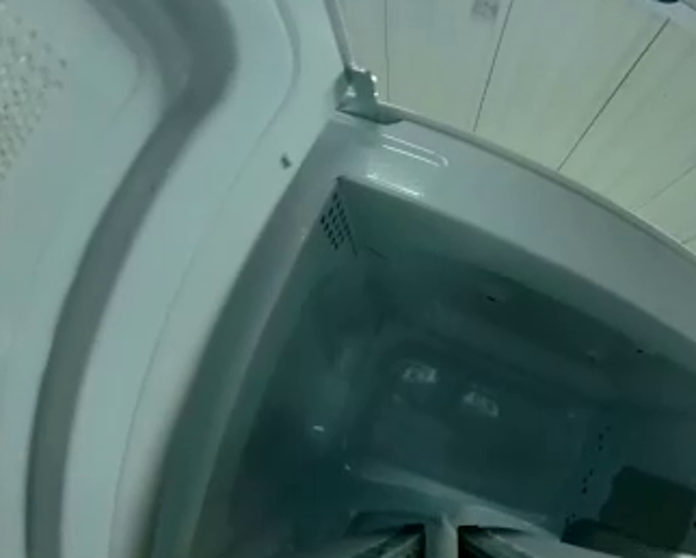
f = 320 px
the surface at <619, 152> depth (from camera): 70.3 in.
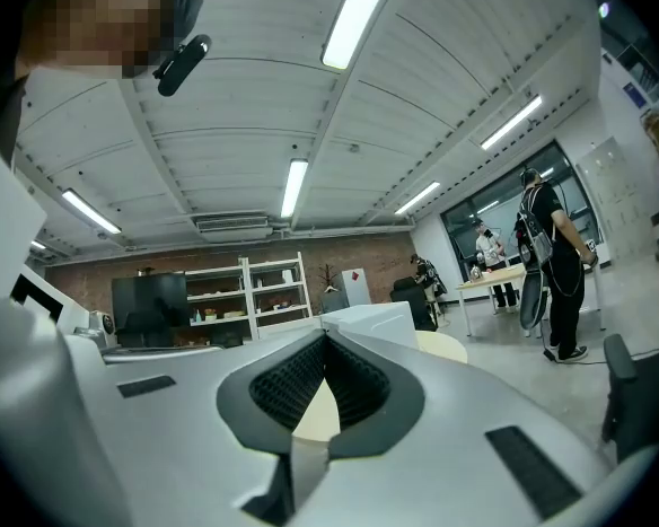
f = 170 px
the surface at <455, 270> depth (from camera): 163.0 in.
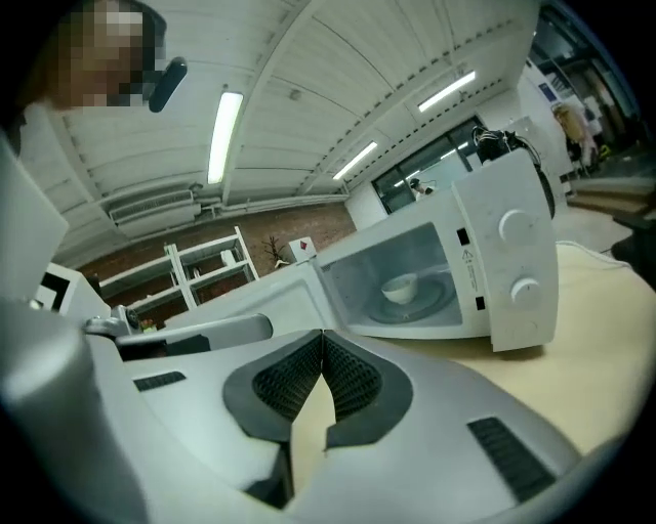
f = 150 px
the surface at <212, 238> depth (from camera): 100.2 in.
